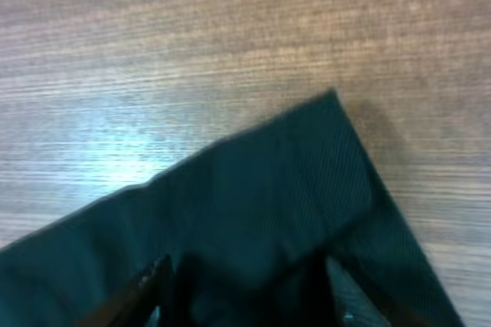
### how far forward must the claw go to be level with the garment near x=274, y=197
About 0.8 inches.

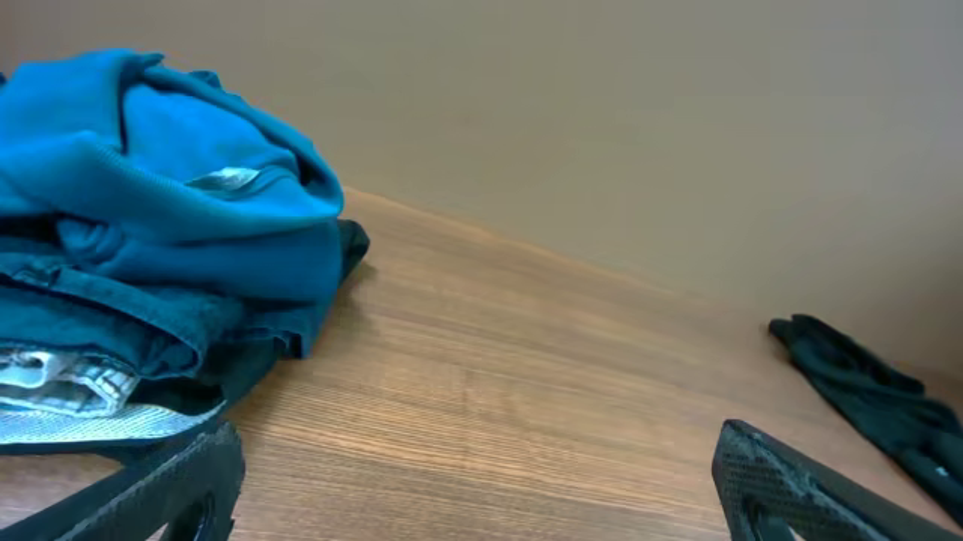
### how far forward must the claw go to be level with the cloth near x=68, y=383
About 3.9 inches.

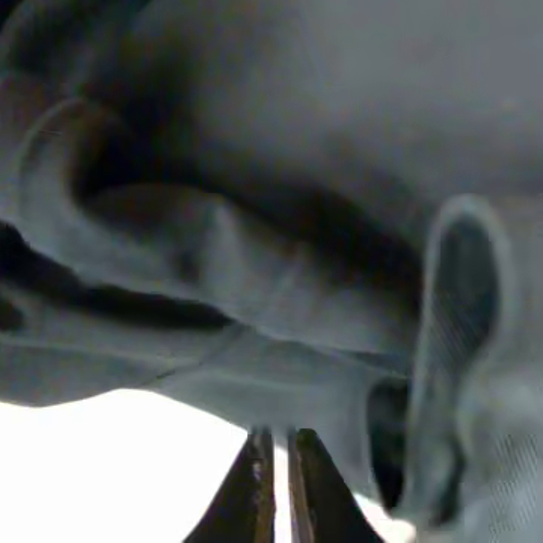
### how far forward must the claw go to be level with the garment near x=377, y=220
About 1.8 inches.

